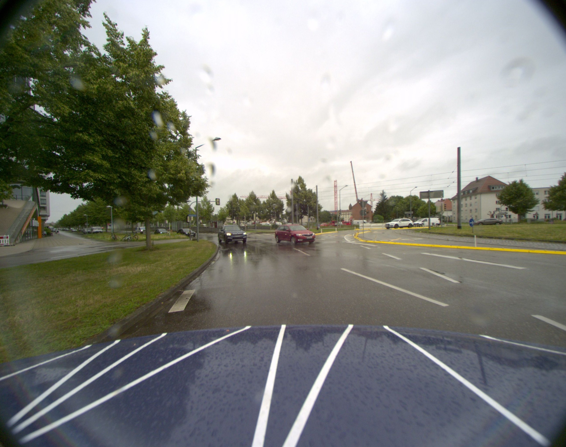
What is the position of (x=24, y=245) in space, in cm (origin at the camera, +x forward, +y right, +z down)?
(2104, -2748, 206)

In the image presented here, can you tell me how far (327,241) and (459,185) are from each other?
1646 cm

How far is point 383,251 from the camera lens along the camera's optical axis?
949cm

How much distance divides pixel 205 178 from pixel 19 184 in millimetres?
7408

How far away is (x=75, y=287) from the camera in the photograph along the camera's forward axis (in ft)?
19.1

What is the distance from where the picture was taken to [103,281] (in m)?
6.45

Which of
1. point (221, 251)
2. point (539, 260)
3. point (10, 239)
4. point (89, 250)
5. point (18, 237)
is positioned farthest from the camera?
point (18, 237)

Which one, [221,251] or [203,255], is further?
[221,251]

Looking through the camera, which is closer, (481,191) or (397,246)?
(397,246)

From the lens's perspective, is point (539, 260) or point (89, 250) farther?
point (89, 250)

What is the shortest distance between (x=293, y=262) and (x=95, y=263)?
34.4ft

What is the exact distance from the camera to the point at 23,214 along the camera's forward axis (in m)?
27.8

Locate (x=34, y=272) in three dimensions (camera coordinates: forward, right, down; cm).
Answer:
(854, -1072, 199)

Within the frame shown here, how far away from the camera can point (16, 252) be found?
15.1m

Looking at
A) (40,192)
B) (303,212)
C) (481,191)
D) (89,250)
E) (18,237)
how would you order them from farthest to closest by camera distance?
(481,191)
(303,212)
(18,237)
(89,250)
(40,192)

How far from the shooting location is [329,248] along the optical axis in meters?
11.8

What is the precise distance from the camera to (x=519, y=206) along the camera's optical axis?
5264 cm

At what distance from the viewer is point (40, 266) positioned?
955 cm

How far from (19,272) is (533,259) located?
19902 millimetres

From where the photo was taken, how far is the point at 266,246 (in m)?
14.9

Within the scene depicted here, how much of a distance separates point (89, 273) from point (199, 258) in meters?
4.07

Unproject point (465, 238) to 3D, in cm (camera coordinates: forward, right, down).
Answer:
(1253, 1142, 79)

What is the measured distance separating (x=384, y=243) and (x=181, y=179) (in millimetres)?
12720
